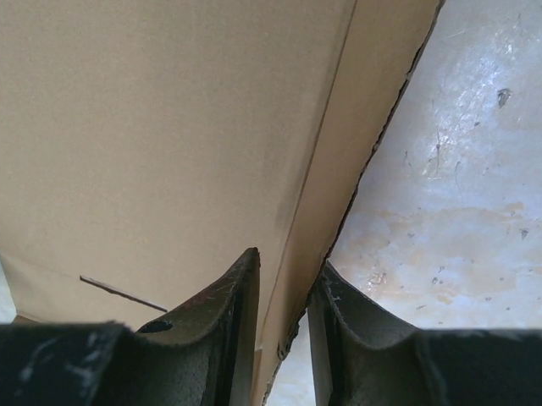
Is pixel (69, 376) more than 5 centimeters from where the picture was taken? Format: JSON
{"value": false}
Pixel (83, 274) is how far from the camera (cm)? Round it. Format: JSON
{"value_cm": 24}
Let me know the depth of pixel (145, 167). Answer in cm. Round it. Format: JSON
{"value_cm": 18}
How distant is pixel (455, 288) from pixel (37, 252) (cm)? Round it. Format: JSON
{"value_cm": 25}
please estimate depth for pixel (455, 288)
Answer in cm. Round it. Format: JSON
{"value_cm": 16}
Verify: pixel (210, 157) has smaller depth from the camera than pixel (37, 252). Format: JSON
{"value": true}
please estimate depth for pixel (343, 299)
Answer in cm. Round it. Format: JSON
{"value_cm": 9}
